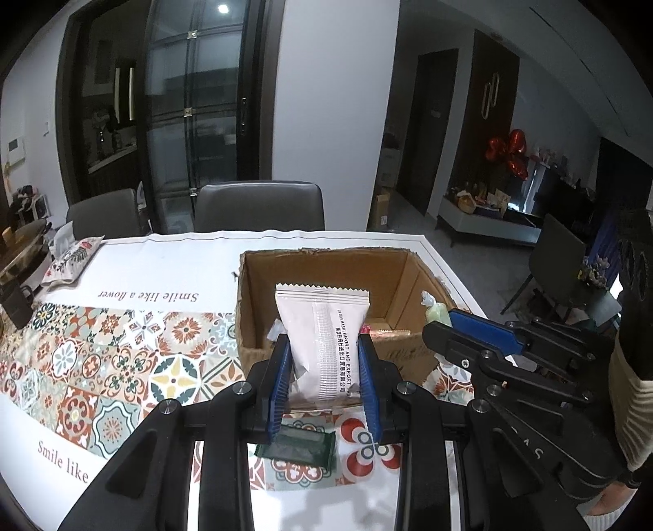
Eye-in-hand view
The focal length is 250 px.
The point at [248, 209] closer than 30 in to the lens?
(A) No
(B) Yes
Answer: (B)
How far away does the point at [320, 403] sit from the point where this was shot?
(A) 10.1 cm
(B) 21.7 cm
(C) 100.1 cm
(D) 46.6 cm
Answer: (A)
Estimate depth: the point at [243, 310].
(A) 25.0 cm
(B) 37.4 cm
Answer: (A)
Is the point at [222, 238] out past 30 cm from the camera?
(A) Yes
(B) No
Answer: (A)
